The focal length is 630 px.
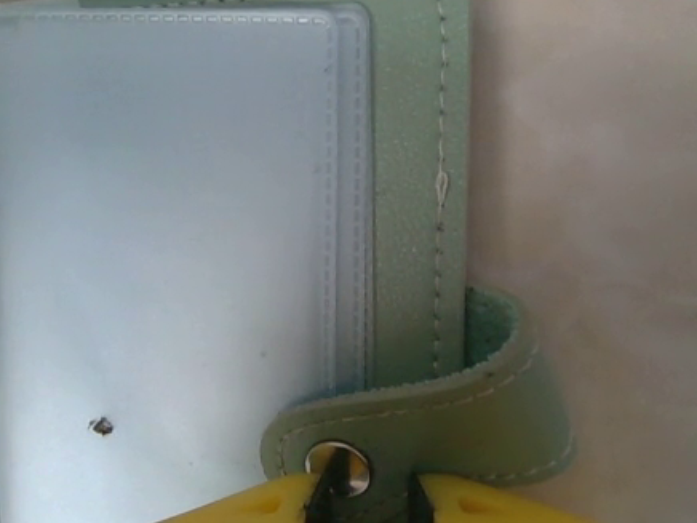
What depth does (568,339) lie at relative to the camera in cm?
8.6

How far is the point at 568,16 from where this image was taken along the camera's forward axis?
0.080 metres

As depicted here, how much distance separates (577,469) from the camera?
3.45 inches

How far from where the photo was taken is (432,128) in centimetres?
8.2

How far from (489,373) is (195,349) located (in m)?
0.044

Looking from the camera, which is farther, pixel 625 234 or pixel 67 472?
pixel 67 472

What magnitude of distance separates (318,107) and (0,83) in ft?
0.170

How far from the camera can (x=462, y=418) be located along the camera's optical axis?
0.081 metres

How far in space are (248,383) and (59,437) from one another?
0.116 feet

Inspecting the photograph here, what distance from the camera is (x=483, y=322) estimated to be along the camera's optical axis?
0.084m

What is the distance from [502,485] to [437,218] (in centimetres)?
3.7

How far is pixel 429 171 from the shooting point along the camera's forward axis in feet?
0.272

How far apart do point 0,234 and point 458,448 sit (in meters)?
0.078

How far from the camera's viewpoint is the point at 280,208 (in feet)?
0.288

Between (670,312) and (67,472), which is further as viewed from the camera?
(67,472)

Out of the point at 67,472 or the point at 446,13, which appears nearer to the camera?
the point at 446,13

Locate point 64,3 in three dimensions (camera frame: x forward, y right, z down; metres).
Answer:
(0.098, -0.044, -0.040)

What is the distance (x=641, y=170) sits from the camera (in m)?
0.080

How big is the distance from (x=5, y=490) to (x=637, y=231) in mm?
109

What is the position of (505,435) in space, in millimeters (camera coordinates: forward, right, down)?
(80, 20, 23)

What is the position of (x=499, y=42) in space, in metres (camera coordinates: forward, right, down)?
(0.083, 0.020, -0.029)
